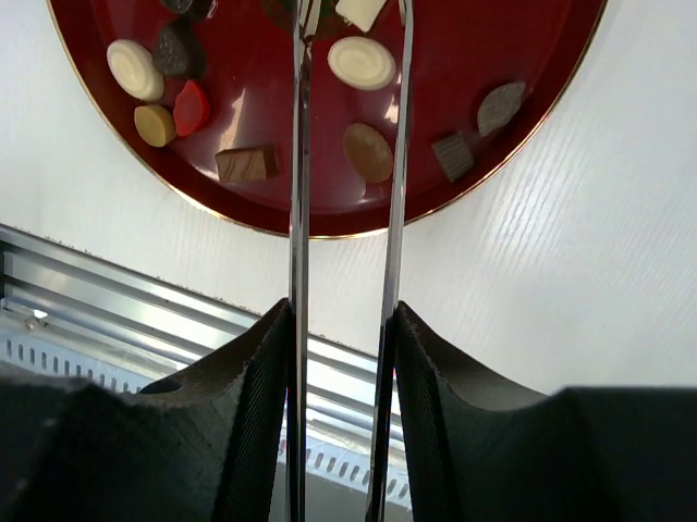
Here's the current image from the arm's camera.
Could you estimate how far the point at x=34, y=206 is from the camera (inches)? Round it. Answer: Roughly 13in.
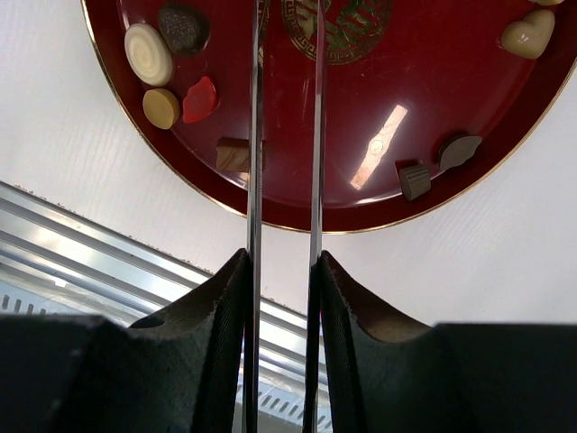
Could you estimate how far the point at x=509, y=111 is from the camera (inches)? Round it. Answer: Roughly 10in.
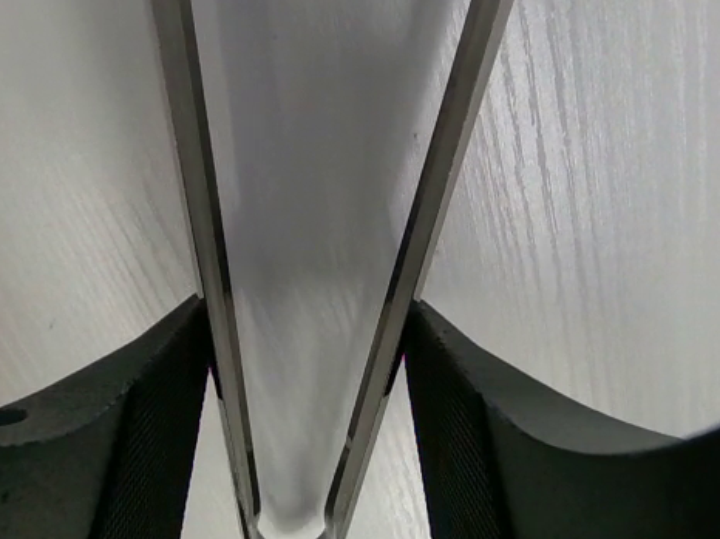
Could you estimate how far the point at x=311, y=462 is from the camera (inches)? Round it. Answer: Roughly 7in.
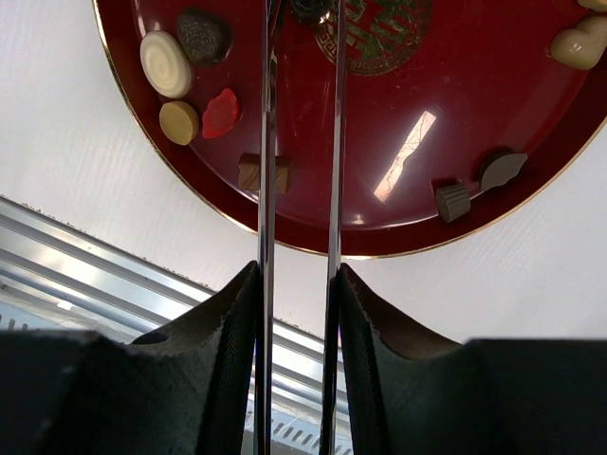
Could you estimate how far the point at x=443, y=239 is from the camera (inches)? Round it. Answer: Roughly 10in.
